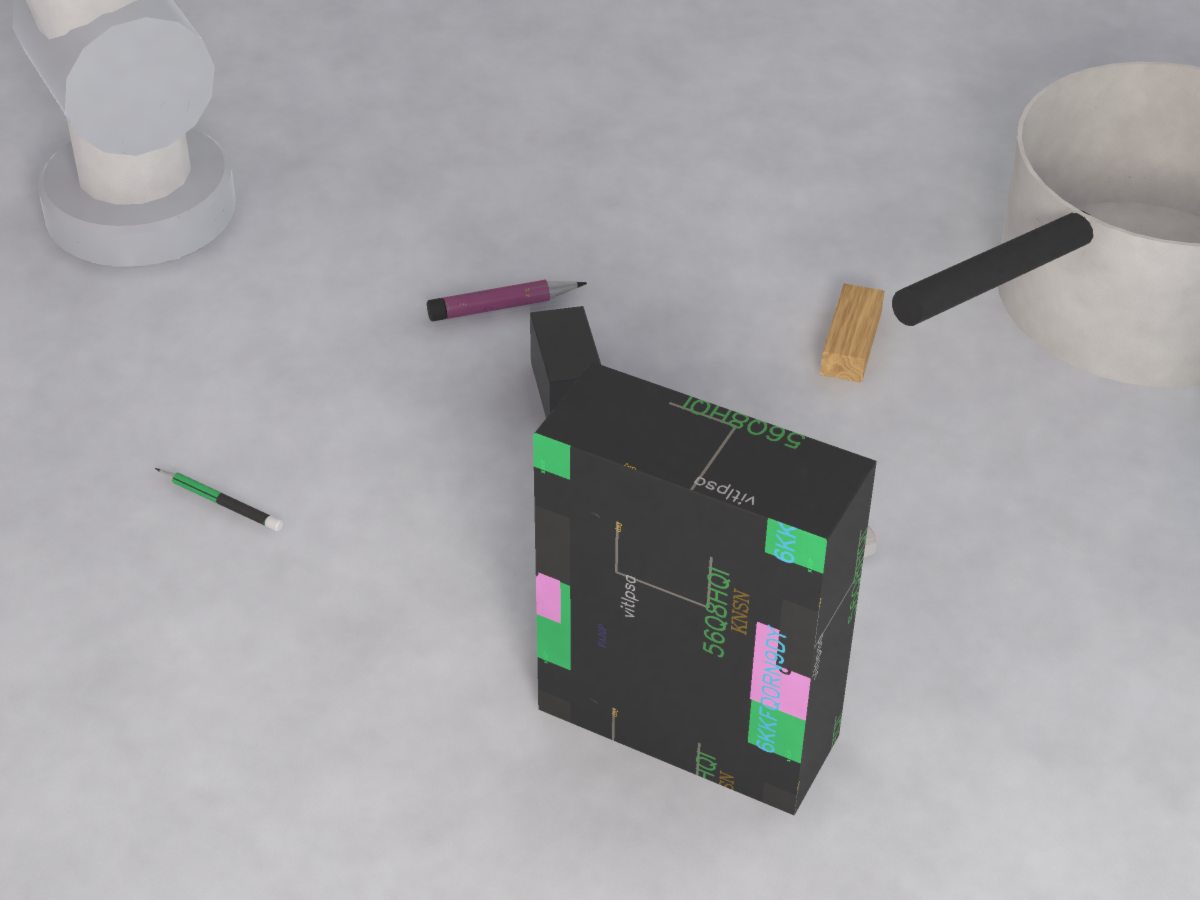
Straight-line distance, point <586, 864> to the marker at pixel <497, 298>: 0.44 m.
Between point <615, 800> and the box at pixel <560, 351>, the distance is 0.31 m.
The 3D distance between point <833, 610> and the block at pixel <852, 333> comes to 0.37 m.
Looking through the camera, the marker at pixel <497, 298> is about 1.37 m away.
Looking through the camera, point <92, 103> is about 1.31 m away.
